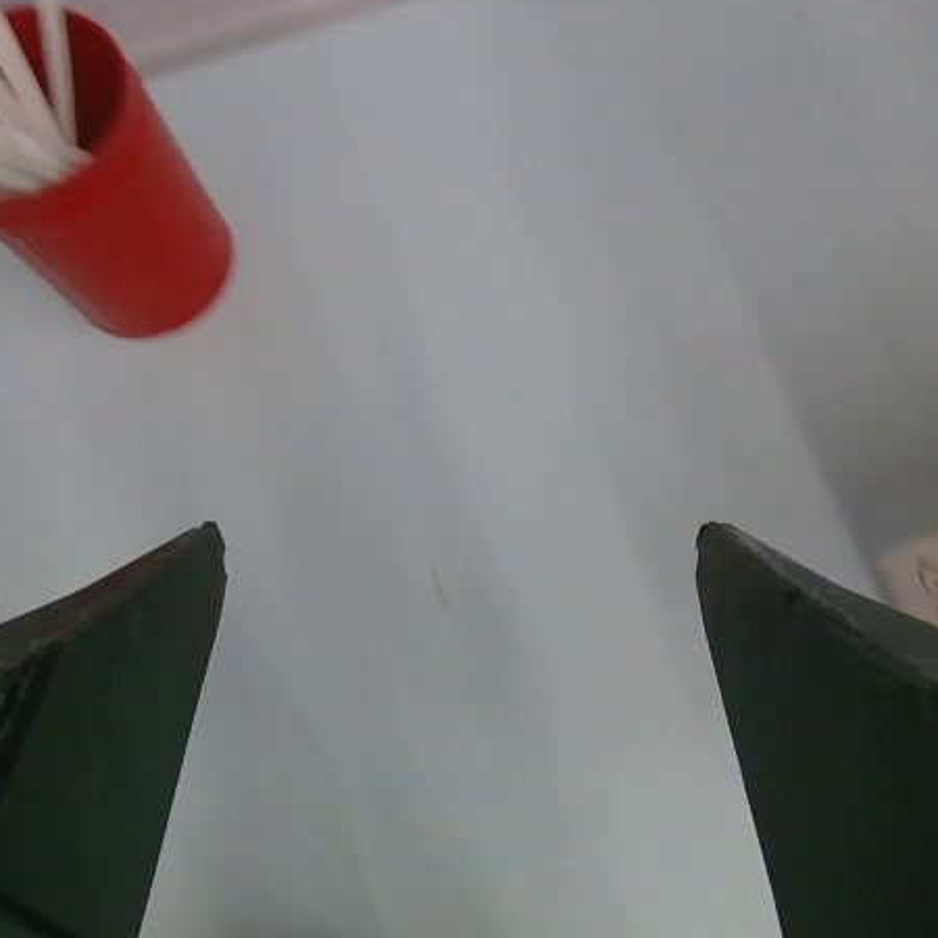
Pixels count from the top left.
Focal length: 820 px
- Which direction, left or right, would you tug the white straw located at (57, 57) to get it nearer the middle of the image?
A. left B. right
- B. right
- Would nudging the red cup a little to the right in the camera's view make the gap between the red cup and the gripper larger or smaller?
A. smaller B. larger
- A. smaller
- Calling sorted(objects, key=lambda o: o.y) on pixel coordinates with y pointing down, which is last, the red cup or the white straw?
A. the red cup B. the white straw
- A. the red cup
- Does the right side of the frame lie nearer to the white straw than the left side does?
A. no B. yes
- A. no
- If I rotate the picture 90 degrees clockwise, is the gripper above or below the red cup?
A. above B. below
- B. below
